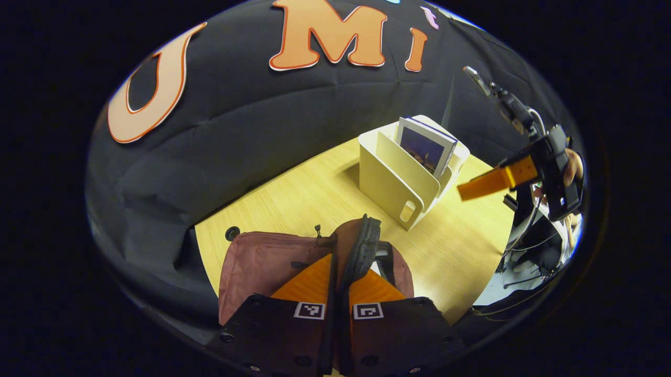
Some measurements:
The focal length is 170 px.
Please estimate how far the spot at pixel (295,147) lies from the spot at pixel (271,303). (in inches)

19.4 inches

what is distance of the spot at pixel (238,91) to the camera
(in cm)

25.1 centimeters

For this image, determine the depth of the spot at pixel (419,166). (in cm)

36.9 centimeters

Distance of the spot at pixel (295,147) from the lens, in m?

0.495 meters

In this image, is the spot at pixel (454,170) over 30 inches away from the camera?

no

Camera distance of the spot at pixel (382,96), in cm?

50.6 centimeters

